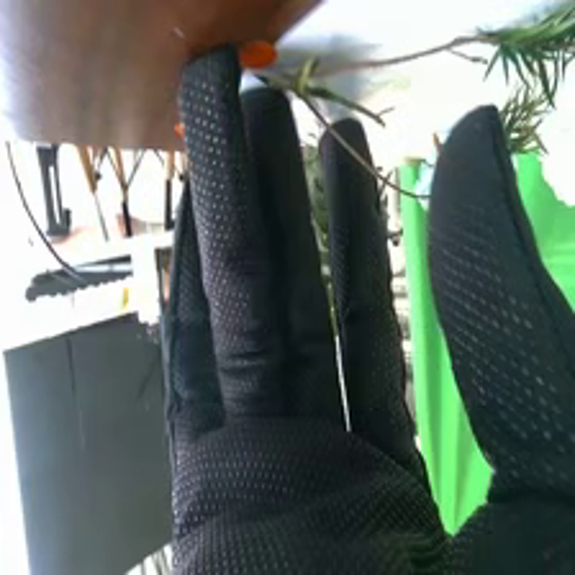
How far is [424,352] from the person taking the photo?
1.601 m

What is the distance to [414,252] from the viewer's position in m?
1.587

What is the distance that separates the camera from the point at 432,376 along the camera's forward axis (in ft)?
5.210

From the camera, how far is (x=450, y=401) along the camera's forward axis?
5.030 feet
